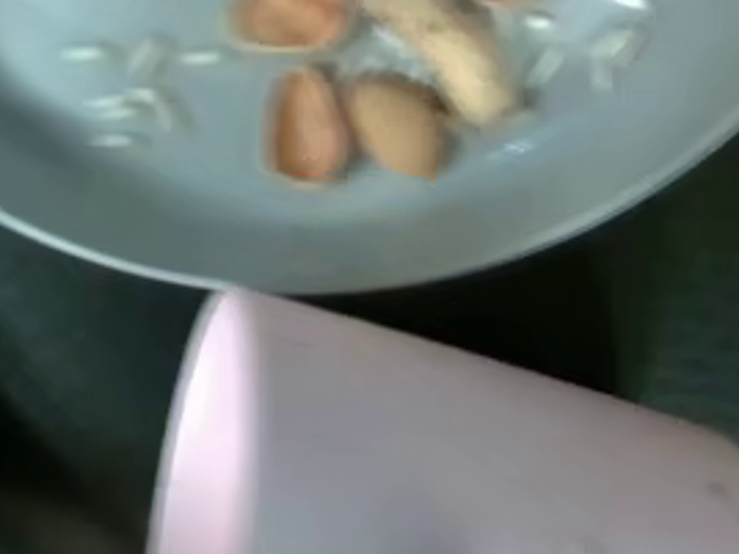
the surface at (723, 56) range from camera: 0.147 meters
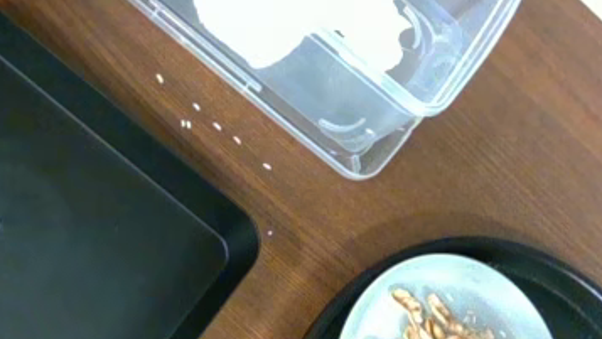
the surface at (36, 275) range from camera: 0.313 meters
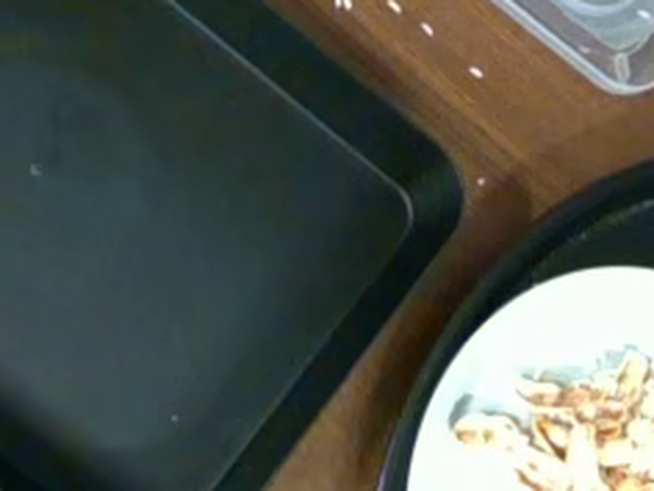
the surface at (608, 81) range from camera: 0.394 meters
